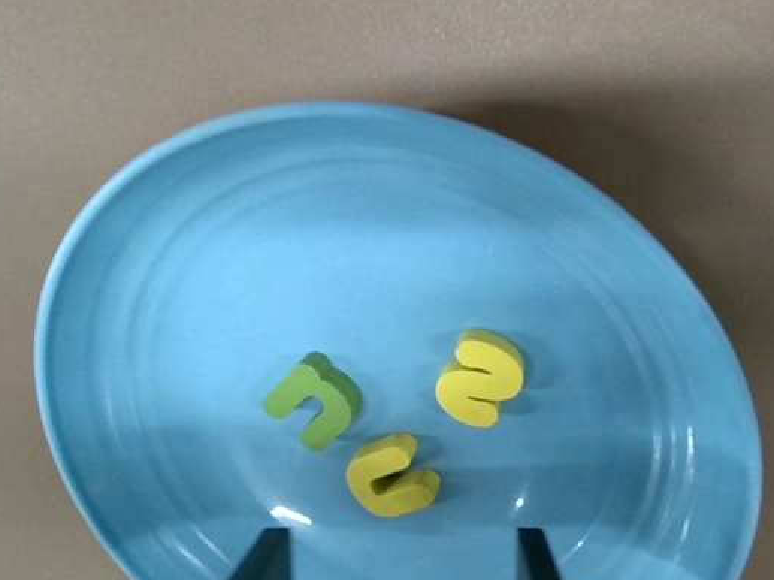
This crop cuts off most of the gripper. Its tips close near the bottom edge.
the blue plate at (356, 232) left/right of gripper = left
